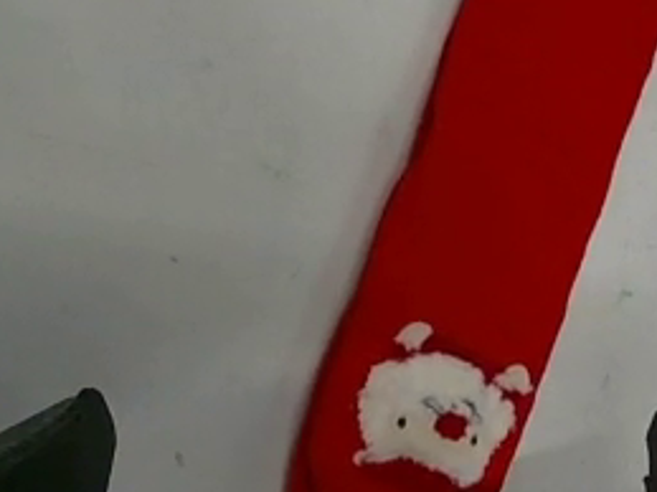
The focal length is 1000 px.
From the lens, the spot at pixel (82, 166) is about 0.238 metres away.
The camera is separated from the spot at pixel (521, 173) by 0.305 metres.
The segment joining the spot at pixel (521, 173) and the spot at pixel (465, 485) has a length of 0.097 metres.
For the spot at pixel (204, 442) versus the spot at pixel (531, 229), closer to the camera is the spot at pixel (204, 442).
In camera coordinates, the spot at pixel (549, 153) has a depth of 0.310 metres.
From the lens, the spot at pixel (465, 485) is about 0.297 metres away.
